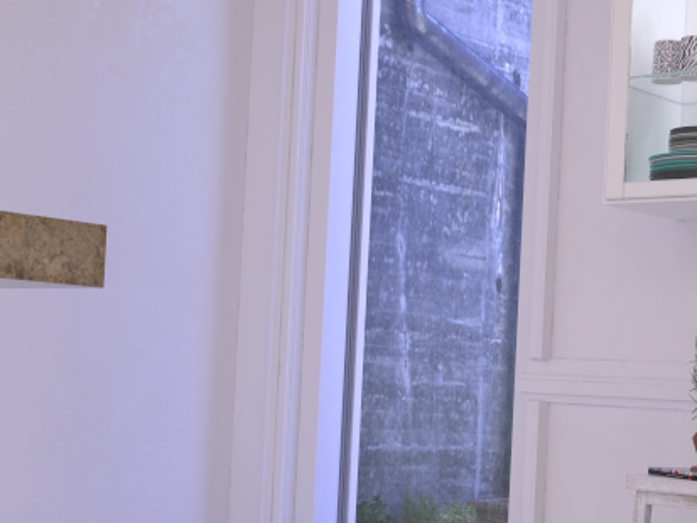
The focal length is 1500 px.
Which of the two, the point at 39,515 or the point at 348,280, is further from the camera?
the point at 348,280

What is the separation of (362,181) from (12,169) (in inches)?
51.2

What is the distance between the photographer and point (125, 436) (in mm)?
5047

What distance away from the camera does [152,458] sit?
5.13 metres

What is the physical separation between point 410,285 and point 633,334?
1.30 meters

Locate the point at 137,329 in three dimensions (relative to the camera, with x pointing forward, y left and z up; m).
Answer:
(5.10, 0.72, -0.23)

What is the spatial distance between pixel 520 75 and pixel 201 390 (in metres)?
1.70

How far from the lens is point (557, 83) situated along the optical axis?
4.57 meters

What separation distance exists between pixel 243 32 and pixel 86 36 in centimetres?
72

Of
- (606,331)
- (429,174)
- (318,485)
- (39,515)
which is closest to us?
(606,331)

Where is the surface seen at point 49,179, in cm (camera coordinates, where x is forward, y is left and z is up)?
(484, 96, 26)

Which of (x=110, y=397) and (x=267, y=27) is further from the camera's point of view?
(x=267, y=27)

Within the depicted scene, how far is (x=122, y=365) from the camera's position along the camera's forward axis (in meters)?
5.04

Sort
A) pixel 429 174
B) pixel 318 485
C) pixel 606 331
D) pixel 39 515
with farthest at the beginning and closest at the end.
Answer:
pixel 429 174
pixel 318 485
pixel 39 515
pixel 606 331

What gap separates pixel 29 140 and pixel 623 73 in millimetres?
1915

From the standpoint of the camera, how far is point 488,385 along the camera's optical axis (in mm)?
5585

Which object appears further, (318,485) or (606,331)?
(318,485)

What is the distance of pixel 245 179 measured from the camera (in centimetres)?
548

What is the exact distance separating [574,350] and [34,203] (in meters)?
1.76

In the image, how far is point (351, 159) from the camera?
17.7 ft

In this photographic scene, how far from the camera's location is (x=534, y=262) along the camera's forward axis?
15.0 feet

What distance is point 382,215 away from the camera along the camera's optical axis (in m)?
5.45

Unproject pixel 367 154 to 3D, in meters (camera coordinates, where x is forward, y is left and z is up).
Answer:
(5.42, -0.07, 0.38)
